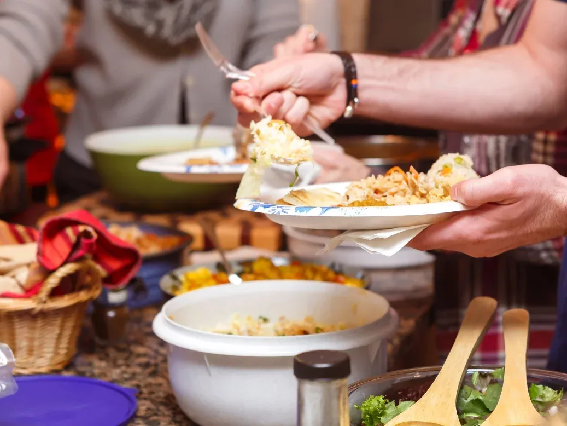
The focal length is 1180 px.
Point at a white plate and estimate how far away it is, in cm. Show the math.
Location: (346, 214)
Endpoints: (235, 205), (466, 209)
Size in pixels = √((466 - 235)² + (209 - 205)²) = 231 px
Actual size ≈ 24.3 cm
Depth = focal length · actual size / size in pixels = 1180 · 24.3 / 231 = 124.1 cm
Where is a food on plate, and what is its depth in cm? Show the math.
Location: (395, 185)
Endpoints: (278, 202), (475, 172)
Size in pixels = √((475 - 278)² + (202 - 172)²) = 199 px
Actual size ≈ 23.3 cm
Depth = focal length · actual size / size in pixels = 1180 · 23.3 / 199 = 138.2 cm
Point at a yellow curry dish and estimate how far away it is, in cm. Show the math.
Location: (265, 273)
Endpoints: (174, 277), (361, 279)
Size in pixels = √((361 - 174)² + (279 - 277)²) = 187 px
Actual size ≈ 26.1 cm
Depth = focal length · actual size / size in pixels = 1180 · 26.1 / 187 = 164.7 cm
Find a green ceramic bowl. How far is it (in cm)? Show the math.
Location: (155, 185)
Endpoints: (91, 155), (237, 185)
Size in pixels = √((237 - 91)² + (185 - 155)²) = 149 px
Actual size ≈ 29.2 cm
Depth = focal length · actual size / size in pixels = 1180 · 29.2 / 149 = 231.2 cm
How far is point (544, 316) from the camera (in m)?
2.194
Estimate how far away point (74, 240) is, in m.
1.519
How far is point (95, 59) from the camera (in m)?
2.695
